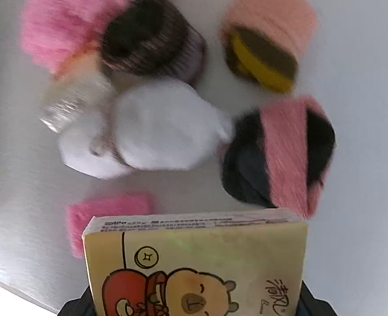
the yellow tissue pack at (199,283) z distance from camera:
3.5 in.
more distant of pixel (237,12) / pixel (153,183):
Pixel (153,183).
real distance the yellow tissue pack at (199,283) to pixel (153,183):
6.4 in.
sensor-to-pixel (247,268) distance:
3.5 in.
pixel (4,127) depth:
10.8 in.
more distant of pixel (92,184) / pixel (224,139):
Pixel (92,184).
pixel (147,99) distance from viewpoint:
7.4 in.
